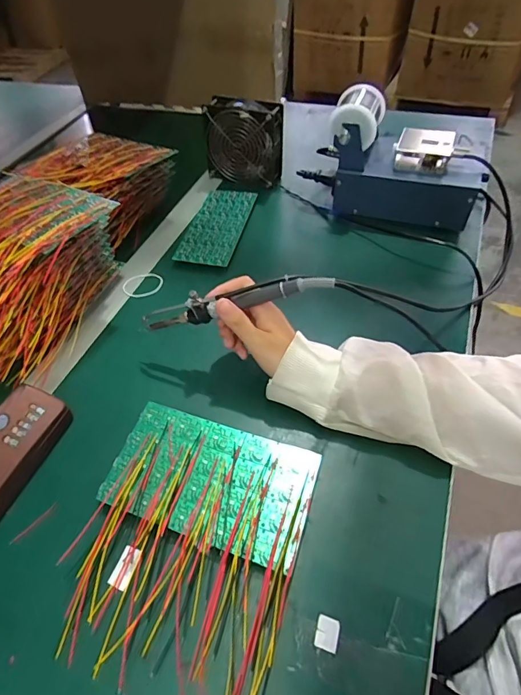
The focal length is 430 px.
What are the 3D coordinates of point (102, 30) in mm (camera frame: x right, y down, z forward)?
(-314, -625, 801)

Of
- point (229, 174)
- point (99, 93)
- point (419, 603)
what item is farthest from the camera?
point (99, 93)

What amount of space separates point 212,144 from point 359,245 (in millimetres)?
290

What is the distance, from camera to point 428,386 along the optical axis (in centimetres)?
39.3

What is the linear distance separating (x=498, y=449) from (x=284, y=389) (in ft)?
0.597

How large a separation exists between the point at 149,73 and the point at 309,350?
77.1 cm

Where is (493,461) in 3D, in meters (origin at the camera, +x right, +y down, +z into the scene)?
(0.192, 0.094, 0.386)

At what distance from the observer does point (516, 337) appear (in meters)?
1.393

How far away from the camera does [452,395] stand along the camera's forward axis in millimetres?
387

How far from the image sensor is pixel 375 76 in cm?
220.0

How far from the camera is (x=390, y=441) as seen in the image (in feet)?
1.352

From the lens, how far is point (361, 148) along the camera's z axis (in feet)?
1.898

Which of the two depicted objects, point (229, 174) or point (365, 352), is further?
point (229, 174)

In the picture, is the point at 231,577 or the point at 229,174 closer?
the point at 231,577

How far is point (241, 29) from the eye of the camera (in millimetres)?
741

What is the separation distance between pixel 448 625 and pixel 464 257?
38.8 centimetres

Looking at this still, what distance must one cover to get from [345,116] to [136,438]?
0.472 m

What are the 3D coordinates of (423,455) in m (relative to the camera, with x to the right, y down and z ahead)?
(0.142, 0.095, 0.404)

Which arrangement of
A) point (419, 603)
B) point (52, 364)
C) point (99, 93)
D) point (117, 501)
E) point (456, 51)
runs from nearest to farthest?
point (419, 603), point (117, 501), point (52, 364), point (99, 93), point (456, 51)

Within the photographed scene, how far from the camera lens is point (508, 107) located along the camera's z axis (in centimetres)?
199.1

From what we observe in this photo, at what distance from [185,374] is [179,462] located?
4.42 inches

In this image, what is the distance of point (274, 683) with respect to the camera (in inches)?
12.02
